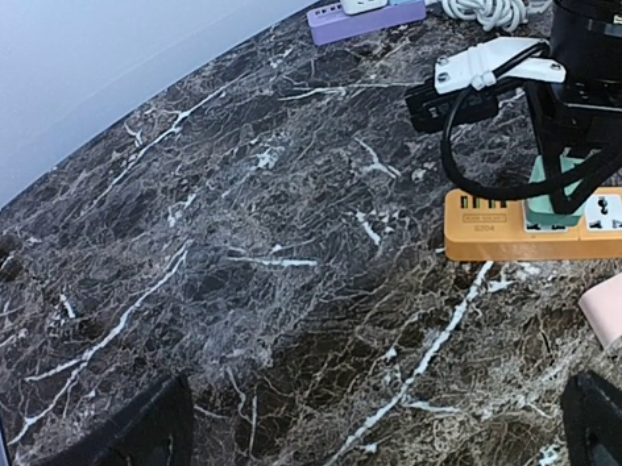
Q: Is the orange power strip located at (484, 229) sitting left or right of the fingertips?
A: Right
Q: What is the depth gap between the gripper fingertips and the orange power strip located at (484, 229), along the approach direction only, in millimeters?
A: Approximately 223mm
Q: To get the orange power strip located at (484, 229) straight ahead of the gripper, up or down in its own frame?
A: Down
